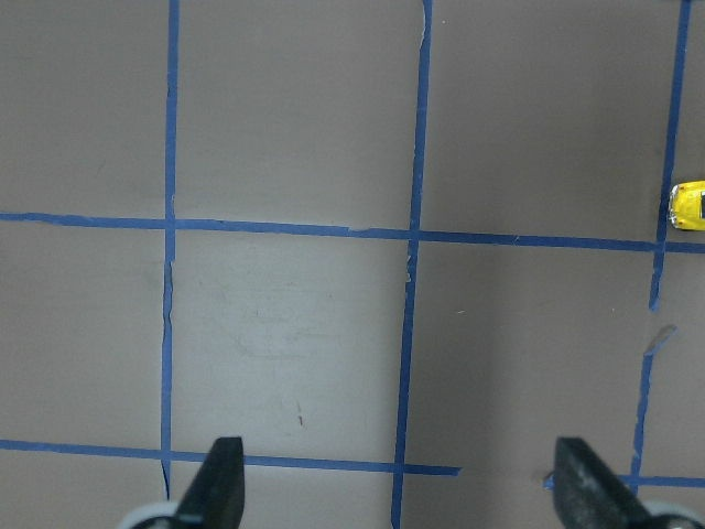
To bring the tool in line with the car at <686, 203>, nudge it right.
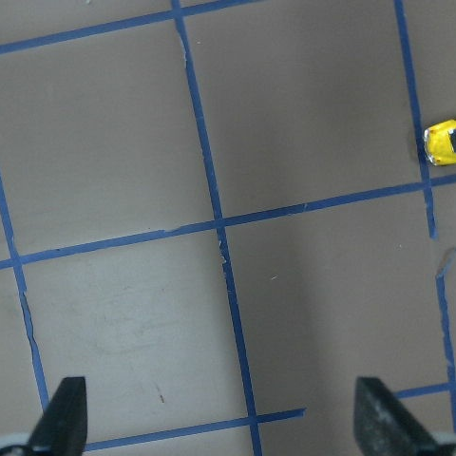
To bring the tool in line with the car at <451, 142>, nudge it right.
